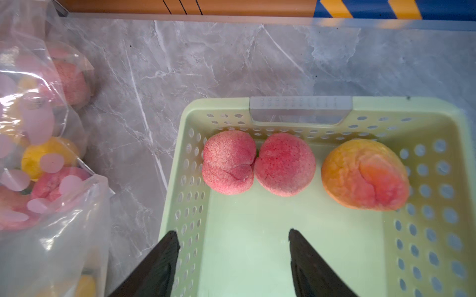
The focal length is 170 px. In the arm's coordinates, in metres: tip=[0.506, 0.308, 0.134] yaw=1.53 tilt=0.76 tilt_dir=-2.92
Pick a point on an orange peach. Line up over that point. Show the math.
Orange peach: pixel (364, 174)
Going straight down, the gripper lands at: (256, 215)
Error right in the picture ≈ 0.095 m
Error up in the picture ≈ 0.038 m
Picture right, in the arm's axes = (cos(yaw), sin(yaw)) = (cos(1.53), sin(1.53)) = (0.041, 0.999)
Picture up, in the arm's axes = (-sin(yaw), cos(yaw)) = (-0.999, 0.041)
Move = error right × picture right + error up × picture up = 0.095 × (0.041, 0.999) + 0.038 × (-0.999, 0.041) = (-0.034, 0.096) m
Goal = tip + move = (0.506, 0.308) + (-0.034, 0.096) = (0.472, 0.404) m
Distance to move = √((-0.034)² + 0.096²) = 0.102 m
Lined up already (within 0.02 m)? 0.102 ≥ 0.02, so no
